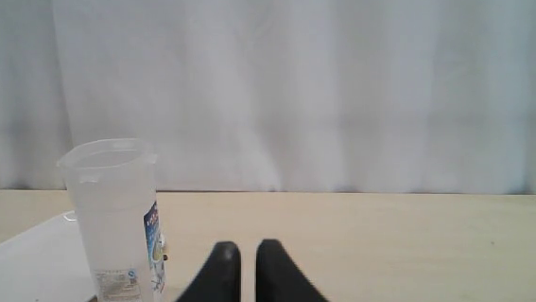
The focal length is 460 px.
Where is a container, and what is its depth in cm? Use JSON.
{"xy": [115, 225], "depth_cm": 40.2}
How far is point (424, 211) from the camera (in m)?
0.62
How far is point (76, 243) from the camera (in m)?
0.60
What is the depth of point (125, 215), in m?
0.40
